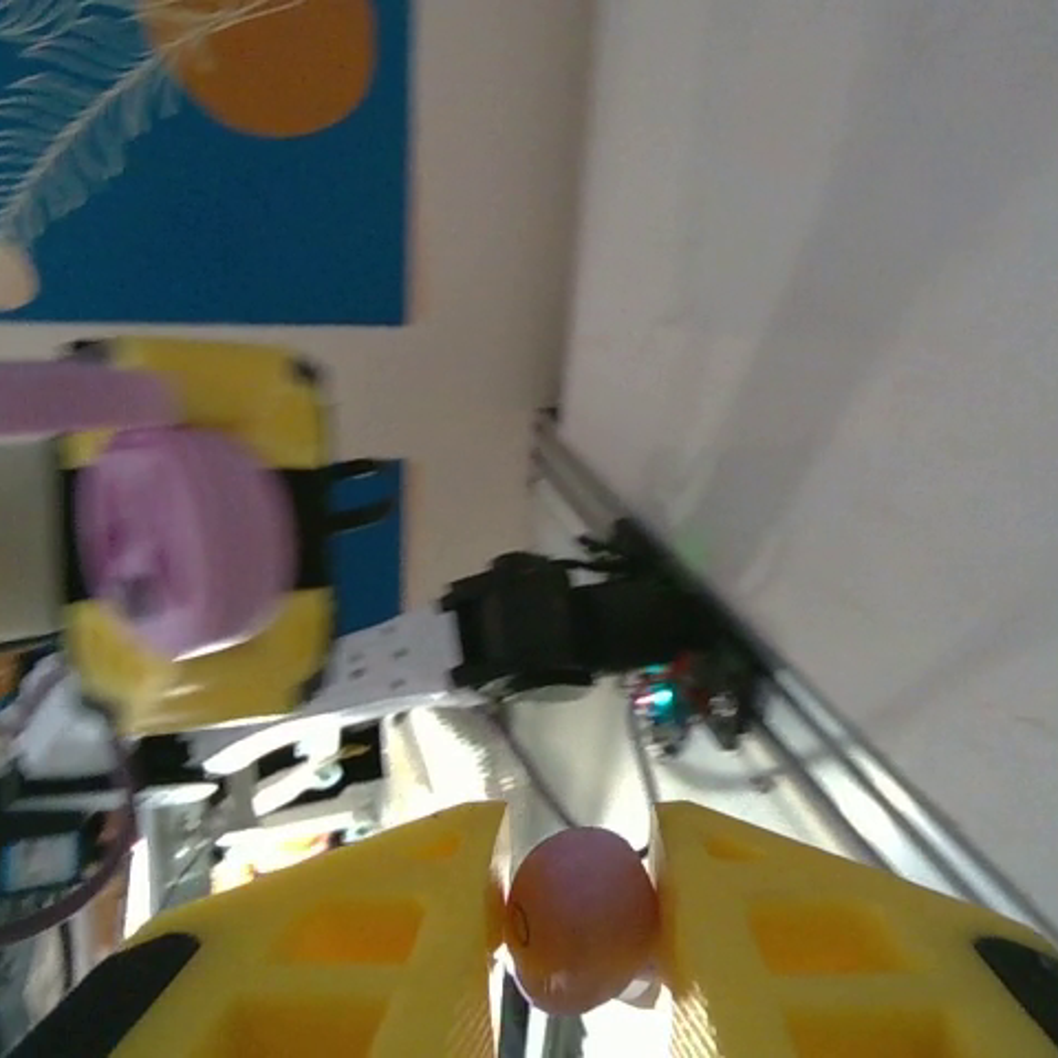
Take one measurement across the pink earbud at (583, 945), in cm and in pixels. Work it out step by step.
Physical span ≈ 1.7 cm
Edges: (583, 827), (583, 1012)
Span in pixels = 1012 − 827 = 185 px
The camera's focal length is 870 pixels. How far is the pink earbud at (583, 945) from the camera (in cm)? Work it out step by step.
Distance from the camera = focal length × physical span / span in pixels = 870 × 1.7 / 185 = 8.0 cm
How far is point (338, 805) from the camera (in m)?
1.386
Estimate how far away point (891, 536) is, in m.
0.386
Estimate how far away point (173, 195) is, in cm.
64.5
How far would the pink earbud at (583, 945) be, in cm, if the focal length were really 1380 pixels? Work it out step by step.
Distance from the camera = focal length × physical span / span in pixels = 1380 × 1.7 / 185 = 12.7 cm
